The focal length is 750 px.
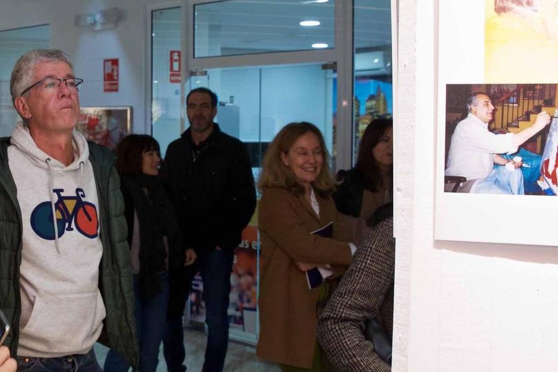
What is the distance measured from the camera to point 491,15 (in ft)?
3.26

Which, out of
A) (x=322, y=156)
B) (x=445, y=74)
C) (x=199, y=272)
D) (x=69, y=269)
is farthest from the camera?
(x=199, y=272)

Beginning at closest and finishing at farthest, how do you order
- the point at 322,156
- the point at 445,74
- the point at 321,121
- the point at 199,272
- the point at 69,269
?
1. the point at 445,74
2. the point at 69,269
3. the point at 322,156
4. the point at 199,272
5. the point at 321,121

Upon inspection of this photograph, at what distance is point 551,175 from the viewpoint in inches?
39.0

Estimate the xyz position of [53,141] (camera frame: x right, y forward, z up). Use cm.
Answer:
(-69, 221, 14)

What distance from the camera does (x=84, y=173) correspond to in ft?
7.43

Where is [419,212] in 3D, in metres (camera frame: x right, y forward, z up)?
(0.18, 1.04, -0.03)

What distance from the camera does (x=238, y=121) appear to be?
6.58 m

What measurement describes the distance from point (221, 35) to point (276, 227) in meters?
3.68

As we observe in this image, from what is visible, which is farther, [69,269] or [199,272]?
[199,272]

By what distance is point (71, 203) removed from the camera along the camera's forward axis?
2.19 m

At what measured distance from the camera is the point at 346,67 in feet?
19.4

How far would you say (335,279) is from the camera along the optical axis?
3330 mm

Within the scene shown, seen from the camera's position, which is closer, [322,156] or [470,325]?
[470,325]

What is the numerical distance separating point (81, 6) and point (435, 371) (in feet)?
22.6

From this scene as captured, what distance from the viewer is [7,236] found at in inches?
81.2

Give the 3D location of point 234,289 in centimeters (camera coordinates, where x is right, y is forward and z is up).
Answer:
(-39, 639, -88)

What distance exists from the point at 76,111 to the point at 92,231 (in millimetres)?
379

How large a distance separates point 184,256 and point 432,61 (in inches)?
130

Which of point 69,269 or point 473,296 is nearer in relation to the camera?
point 473,296

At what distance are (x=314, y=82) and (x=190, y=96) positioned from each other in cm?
138

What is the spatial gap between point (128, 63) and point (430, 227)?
6230mm

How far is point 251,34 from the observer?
253 inches
